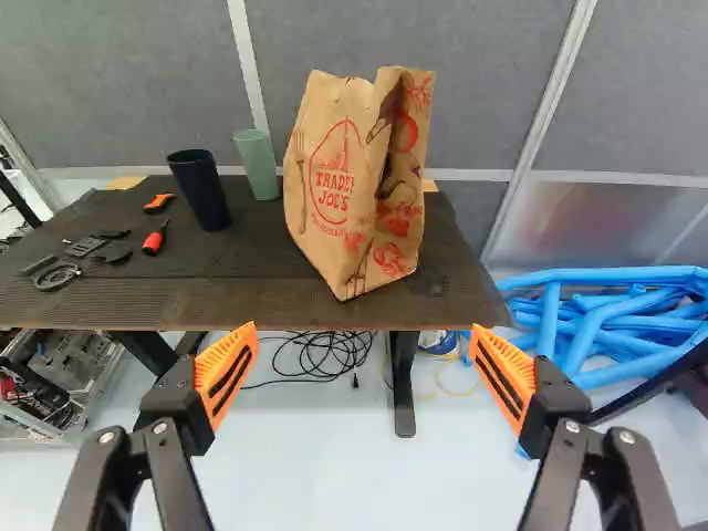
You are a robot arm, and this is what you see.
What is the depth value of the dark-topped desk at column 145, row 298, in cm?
47.1cm
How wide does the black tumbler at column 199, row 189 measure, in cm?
7.8cm
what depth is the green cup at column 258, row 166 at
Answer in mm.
688mm
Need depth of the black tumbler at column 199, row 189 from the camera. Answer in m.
0.564m
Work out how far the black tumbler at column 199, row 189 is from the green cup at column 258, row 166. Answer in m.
0.178m
